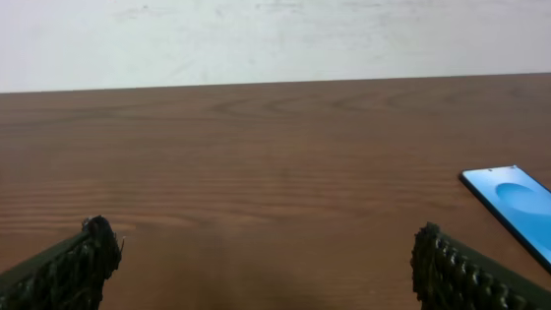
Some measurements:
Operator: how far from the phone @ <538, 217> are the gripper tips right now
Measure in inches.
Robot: about 13.3 inches
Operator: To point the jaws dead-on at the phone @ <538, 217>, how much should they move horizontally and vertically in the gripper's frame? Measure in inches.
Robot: right: 10.3 inches and down: 5.3 inches
